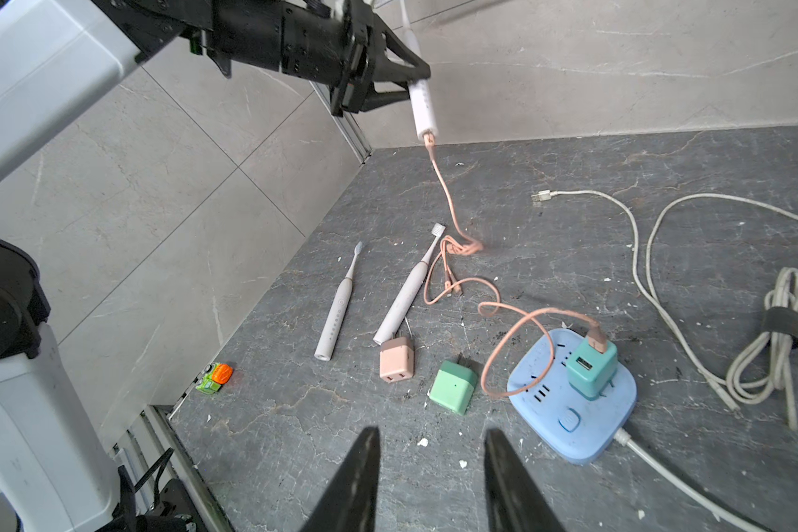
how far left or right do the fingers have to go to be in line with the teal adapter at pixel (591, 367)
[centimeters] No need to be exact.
It comes to 13 centimeters to the right.

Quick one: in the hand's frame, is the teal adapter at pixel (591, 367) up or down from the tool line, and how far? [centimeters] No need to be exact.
Move 10 centimeters down.

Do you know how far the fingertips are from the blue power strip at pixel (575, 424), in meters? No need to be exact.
About 0.24 meters.

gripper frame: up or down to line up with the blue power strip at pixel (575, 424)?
Shift down.

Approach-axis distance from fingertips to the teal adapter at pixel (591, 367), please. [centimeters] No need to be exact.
About 13 centimeters along the axis.

